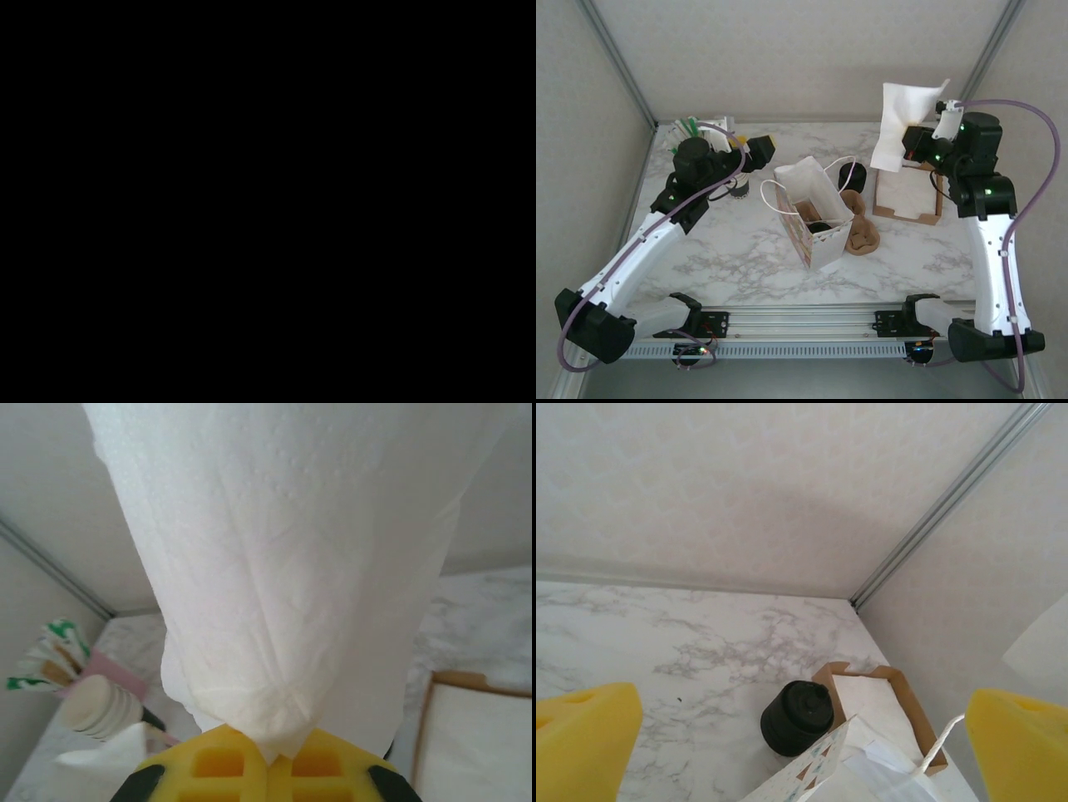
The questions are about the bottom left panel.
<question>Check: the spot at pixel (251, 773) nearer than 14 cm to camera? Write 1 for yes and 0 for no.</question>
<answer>1</answer>
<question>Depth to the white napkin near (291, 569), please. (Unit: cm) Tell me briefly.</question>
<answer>The white napkin near (291, 569) appears at a camera distance of 7.5 cm.</answer>
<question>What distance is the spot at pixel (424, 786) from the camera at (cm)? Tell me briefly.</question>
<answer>The estimated depth of the spot at pixel (424, 786) from the camera is 38.4 cm.</answer>
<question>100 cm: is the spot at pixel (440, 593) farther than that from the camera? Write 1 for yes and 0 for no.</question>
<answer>0</answer>
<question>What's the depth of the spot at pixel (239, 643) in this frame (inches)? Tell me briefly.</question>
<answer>The estimated depth of the spot at pixel (239, 643) from the camera is 3.0 in.</answer>
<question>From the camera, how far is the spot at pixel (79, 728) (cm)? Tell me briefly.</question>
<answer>The spot at pixel (79, 728) sits 47.7 cm from the camera.</answer>
